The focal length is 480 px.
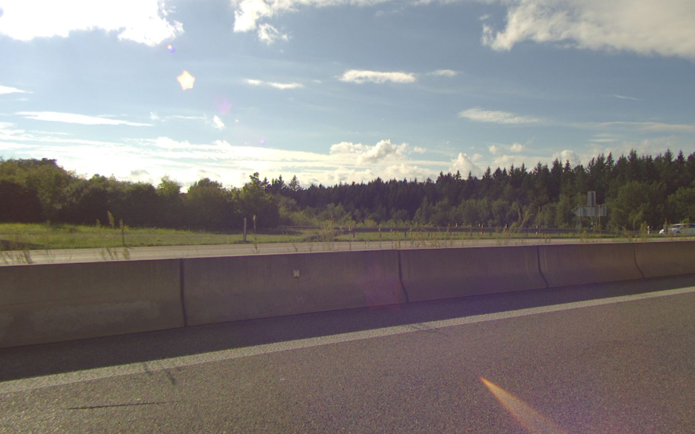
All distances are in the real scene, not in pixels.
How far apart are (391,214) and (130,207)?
1300 inches

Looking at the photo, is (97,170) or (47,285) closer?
(47,285)

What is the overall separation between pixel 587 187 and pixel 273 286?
46606mm

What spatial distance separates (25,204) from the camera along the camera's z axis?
3970 cm

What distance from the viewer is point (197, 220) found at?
39.0m

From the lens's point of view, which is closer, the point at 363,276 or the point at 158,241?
the point at 363,276

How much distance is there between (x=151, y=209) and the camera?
39.0 meters

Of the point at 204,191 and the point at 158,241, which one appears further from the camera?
the point at 204,191

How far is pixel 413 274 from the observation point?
8060 millimetres

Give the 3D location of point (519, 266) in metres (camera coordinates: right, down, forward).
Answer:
(3.30, 0.91, 9.57)

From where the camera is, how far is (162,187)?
40.0 m

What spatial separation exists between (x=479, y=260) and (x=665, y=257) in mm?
6568

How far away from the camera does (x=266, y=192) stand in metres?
39.5

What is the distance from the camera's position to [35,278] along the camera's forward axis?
5.18 m

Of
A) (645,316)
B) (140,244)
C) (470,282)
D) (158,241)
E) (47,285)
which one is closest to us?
(47,285)

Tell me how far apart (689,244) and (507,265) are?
726 cm

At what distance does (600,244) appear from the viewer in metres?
11.1

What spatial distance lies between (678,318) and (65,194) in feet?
137

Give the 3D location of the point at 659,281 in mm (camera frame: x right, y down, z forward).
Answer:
(6308, 1264, 10154)

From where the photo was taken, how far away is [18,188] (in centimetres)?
3986

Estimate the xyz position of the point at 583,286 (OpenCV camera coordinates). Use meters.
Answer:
(4.40, 1.24, 9.33)

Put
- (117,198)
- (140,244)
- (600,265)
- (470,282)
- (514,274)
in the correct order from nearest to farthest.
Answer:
1. (470,282)
2. (514,274)
3. (600,265)
4. (140,244)
5. (117,198)

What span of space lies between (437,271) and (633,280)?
4.60 metres
